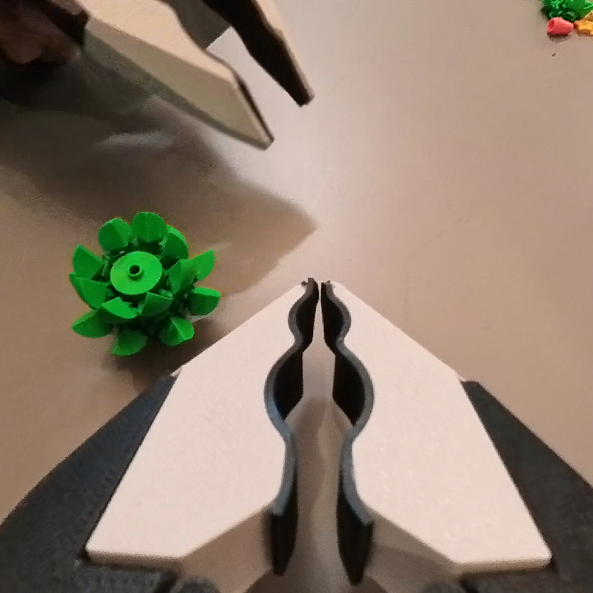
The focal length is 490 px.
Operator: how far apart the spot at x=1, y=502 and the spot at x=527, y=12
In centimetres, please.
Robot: Approx. 33.1 cm
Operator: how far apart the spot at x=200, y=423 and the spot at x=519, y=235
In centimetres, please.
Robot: Approx. 16.6 cm
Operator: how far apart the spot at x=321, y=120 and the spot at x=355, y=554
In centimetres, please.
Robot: Approx. 20.1 cm
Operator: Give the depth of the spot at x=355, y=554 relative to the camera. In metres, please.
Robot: Approx. 0.074 m
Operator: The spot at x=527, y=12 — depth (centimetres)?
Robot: Approx. 27.2 cm
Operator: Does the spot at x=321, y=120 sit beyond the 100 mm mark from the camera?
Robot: Yep
